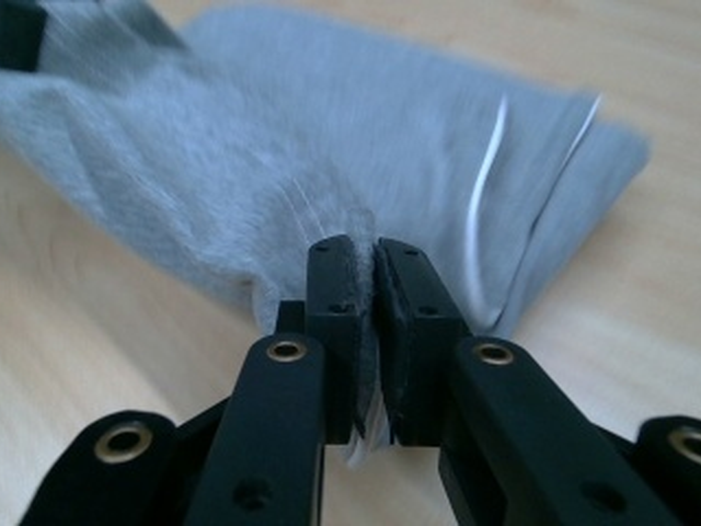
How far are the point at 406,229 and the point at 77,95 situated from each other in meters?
0.123

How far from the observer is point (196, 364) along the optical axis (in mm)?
170

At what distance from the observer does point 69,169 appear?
0.470ft

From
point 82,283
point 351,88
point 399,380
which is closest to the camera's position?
point 399,380

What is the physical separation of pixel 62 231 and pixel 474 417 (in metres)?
0.207

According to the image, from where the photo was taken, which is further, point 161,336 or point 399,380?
point 161,336

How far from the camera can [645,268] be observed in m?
0.187

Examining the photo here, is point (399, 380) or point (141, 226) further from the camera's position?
point (141, 226)

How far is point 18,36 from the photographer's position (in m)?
0.129

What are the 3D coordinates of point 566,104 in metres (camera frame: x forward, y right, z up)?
(0.222, 0.098, 0.073)

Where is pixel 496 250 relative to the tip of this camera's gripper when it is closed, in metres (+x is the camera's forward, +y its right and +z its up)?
(0.067, 0.051, 0.011)

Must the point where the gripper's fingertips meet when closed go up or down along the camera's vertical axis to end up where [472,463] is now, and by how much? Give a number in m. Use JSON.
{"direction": "down", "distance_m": 0.023}

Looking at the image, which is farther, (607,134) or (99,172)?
(607,134)

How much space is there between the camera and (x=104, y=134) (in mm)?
140

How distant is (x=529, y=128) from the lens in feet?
0.709

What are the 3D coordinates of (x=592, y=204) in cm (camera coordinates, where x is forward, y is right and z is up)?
(18.8, 9.3, 2.2)

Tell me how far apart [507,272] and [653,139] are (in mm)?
114

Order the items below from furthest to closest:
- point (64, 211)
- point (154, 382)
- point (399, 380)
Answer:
point (64, 211) > point (154, 382) > point (399, 380)

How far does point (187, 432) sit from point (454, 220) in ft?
0.479

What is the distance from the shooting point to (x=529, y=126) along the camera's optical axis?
8.56 inches

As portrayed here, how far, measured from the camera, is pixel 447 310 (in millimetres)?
80

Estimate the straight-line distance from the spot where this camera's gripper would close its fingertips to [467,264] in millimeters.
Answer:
77

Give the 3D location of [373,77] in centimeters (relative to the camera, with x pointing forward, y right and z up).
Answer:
(24.6, 1.2, 9.5)

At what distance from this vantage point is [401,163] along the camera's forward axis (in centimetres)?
20.9

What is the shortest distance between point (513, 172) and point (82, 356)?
0.608 ft

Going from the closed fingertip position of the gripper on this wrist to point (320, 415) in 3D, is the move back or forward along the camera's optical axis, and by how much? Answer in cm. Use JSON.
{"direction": "back", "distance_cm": 5.3}

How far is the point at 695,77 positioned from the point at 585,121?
85 mm
